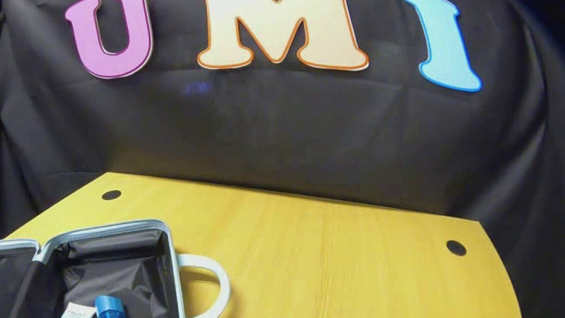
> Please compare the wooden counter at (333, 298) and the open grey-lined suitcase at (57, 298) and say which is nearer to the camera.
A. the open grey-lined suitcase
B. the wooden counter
A
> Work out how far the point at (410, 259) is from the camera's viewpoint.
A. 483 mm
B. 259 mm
A
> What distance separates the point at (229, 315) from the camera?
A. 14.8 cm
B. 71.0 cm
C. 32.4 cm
C
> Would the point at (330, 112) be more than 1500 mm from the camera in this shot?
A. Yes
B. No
B
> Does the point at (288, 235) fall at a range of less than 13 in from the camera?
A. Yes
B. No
B
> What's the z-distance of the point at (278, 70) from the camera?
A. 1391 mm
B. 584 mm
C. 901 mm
B
